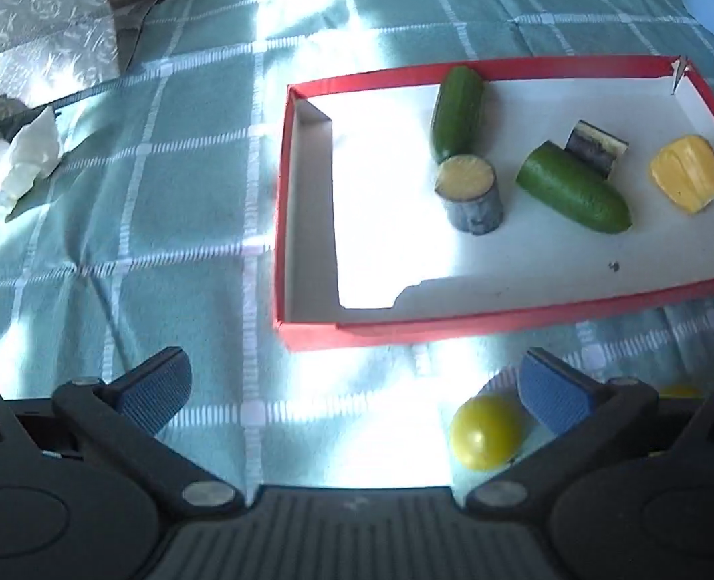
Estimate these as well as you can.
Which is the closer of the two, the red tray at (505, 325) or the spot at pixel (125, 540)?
The spot at pixel (125, 540) is the nearer one.
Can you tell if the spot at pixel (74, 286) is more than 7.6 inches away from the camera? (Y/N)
Y
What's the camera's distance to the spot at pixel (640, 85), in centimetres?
About 32 centimetres from the camera.
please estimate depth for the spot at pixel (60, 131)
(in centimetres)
38 centimetres.
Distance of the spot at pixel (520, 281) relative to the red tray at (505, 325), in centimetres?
Somewhere around 4 centimetres.
